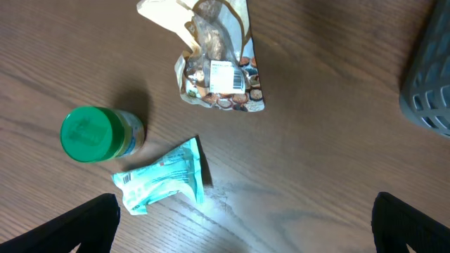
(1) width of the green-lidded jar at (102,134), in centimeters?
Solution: 6.0 centimeters
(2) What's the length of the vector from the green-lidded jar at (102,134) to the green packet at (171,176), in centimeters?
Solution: 9.4 centimeters
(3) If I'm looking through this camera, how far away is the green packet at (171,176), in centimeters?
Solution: 28.7 centimeters
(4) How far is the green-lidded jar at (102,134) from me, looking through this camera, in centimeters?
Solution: 25.5 centimeters
